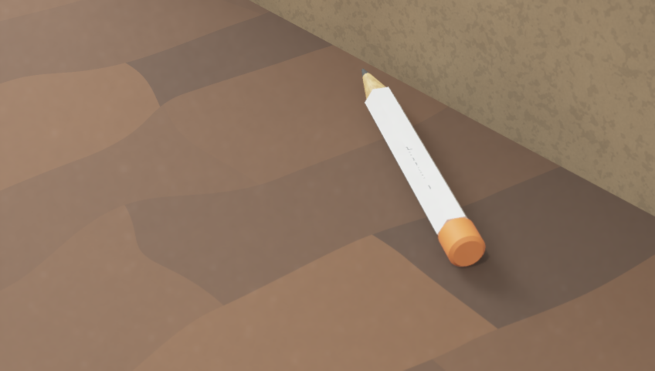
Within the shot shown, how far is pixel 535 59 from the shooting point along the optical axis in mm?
329

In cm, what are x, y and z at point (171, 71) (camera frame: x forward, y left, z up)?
(38.9, 5.5, 4.1)

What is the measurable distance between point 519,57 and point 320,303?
102 mm

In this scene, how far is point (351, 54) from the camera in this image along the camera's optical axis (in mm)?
397

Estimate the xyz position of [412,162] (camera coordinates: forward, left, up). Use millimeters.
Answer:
(326, -25, 7)

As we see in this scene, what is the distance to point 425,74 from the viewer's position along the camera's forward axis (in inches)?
14.58

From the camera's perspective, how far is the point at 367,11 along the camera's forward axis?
0.38m

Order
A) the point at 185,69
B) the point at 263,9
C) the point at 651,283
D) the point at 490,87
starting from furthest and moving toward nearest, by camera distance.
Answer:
the point at 263,9
the point at 185,69
the point at 490,87
the point at 651,283

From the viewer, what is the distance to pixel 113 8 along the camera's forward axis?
43.0 centimetres

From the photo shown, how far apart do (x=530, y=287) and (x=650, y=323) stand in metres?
0.03

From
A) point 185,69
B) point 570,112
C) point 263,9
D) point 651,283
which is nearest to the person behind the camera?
point 651,283

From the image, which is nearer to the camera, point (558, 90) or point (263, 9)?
point (558, 90)

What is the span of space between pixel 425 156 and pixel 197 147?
7.5 centimetres

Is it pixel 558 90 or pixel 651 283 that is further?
pixel 558 90

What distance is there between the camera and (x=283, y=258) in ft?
1.00

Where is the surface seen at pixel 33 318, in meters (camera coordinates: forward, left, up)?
(0.287, 0.077, -0.035)

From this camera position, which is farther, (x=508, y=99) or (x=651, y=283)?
(x=508, y=99)

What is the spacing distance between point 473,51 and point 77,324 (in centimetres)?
15.0

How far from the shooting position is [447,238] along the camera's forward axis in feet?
0.98

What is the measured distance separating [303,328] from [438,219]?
0.05 m

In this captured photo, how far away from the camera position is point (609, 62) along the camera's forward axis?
308 mm

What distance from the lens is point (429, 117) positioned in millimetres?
363
